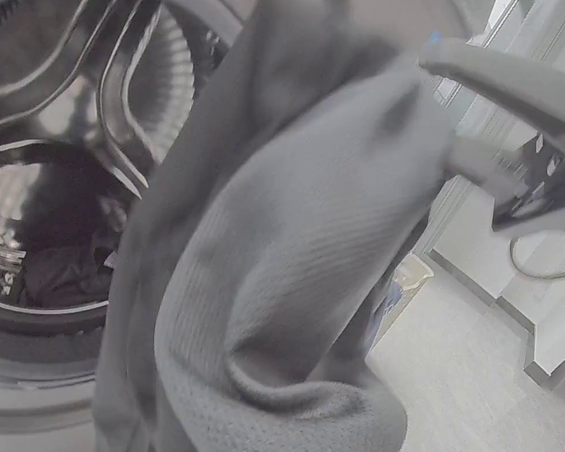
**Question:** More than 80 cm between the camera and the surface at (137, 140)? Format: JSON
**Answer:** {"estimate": false}

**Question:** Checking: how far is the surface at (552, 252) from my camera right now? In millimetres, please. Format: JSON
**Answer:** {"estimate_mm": 1673}

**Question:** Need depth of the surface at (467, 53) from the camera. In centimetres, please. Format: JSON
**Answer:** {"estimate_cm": 8.1}

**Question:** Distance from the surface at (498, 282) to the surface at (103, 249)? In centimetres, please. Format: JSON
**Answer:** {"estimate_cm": 237.7}

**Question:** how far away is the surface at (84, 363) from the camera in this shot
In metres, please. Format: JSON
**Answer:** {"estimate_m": 0.252}

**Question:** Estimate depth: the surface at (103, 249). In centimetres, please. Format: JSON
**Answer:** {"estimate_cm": 34.4}

